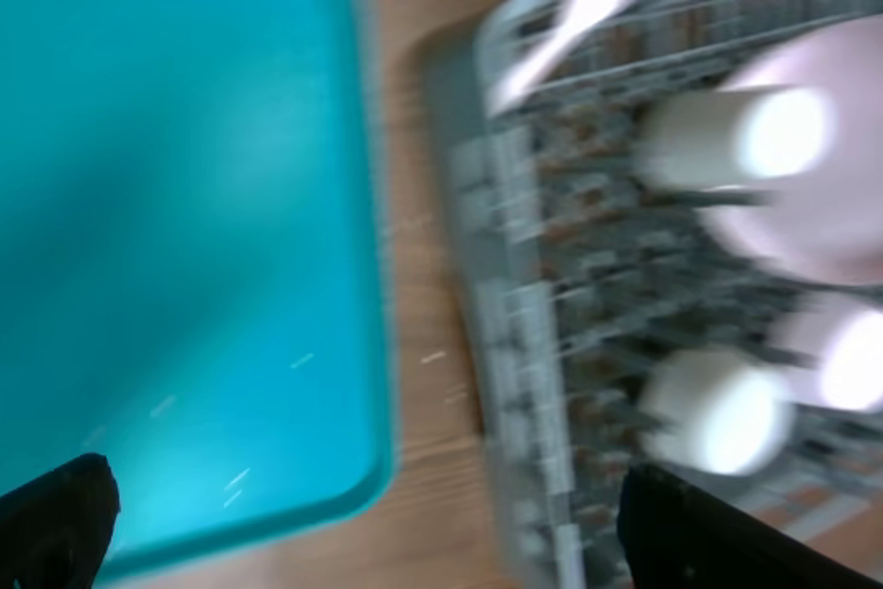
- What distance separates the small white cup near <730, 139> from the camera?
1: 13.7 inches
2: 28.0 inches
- 1: 13.7 inches
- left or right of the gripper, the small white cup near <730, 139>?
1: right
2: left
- 1: right
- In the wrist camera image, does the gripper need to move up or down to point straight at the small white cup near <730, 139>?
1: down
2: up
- 2: up
